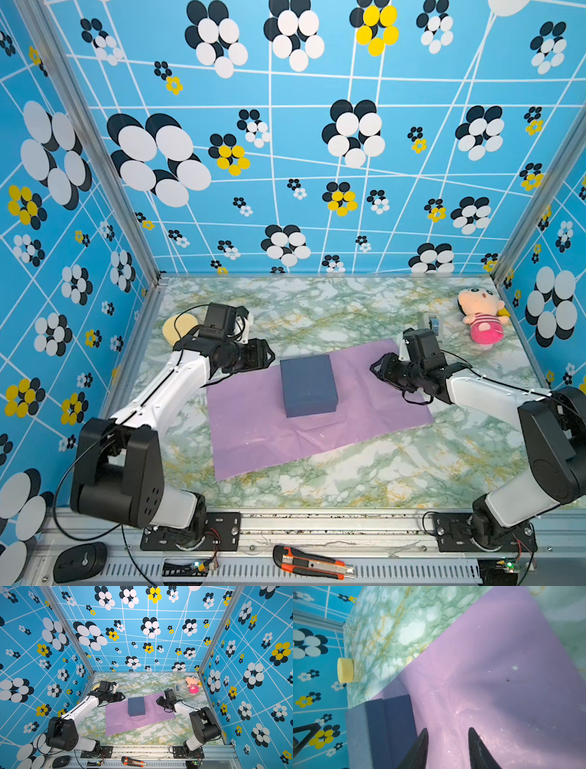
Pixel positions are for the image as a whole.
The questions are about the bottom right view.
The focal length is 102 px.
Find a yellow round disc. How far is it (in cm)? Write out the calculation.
Location: (345, 669)
Edge pixels: (345, 658), (345, 682)
Apparent size = 682 - 658 = 24 px
Actual size ≈ 9.7 cm
Depth = focal length · actual size / apparent size = 102 · 9.7 / 24 = 41.2 cm
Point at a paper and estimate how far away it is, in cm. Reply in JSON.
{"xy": [499, 681], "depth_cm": 11.3}
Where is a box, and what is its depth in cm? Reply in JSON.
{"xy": [381, 728], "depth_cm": 14.9}
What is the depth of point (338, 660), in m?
0.44
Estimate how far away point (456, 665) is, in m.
0.14
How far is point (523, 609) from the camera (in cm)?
9.9
